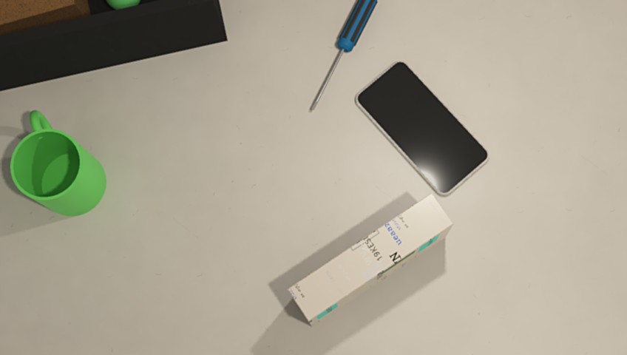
the depth at pixel (484,159) (centimeters)?
=> 106.3 centimetres
the depth at the box at pixel (371,259) (centimeters)?
=> 96.0 centimetres
the depth at the mug at pixel (57,170) (centimeters)?
=> 108.5 centimetres
